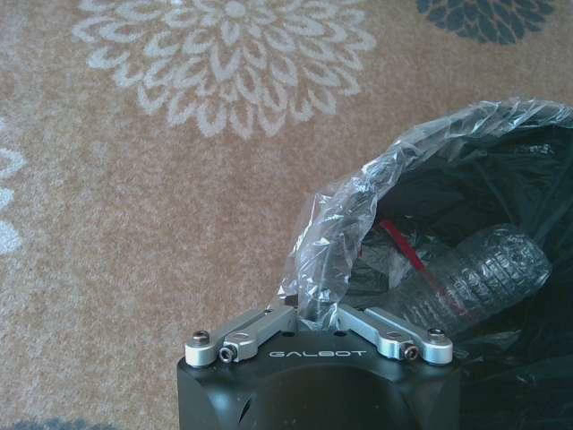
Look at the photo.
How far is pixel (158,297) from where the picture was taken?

about 16.1 inches

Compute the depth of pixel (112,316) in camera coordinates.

about 15.5 inches

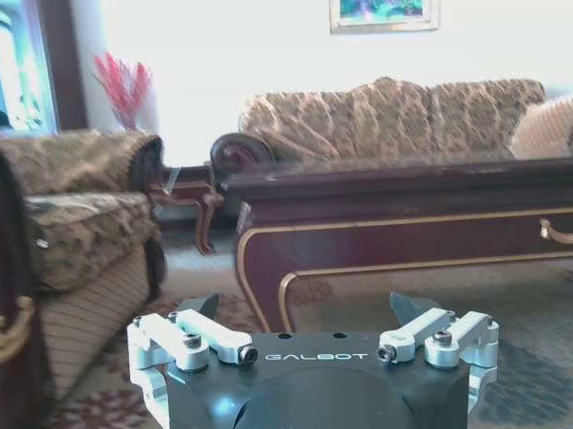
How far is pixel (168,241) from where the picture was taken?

about 95.6 inches

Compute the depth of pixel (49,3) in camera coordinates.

about 89.2 inches

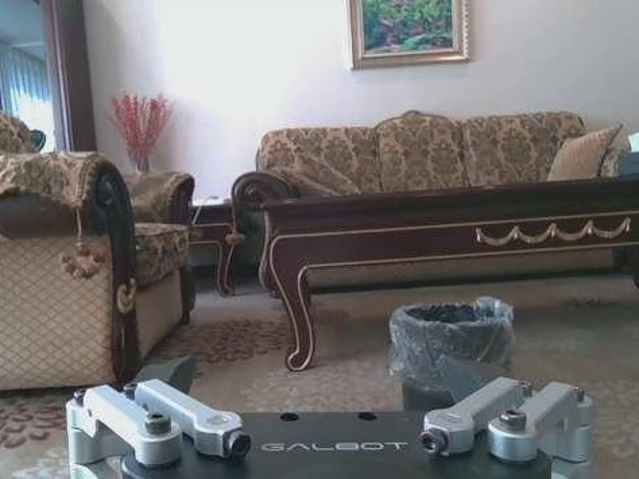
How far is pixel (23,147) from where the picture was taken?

about 80.4 inches

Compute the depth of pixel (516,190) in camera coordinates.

about 57.3 inches

